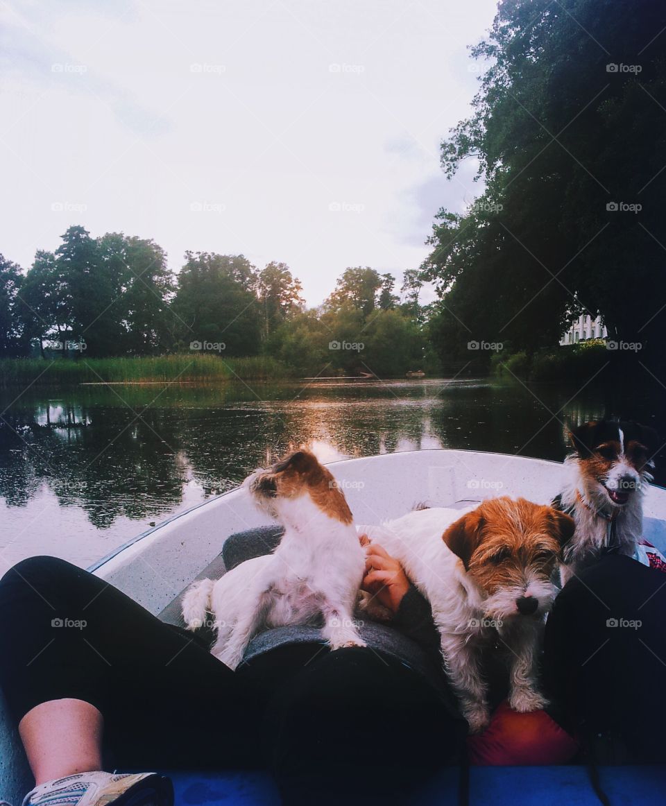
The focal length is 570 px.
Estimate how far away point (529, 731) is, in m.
0.935
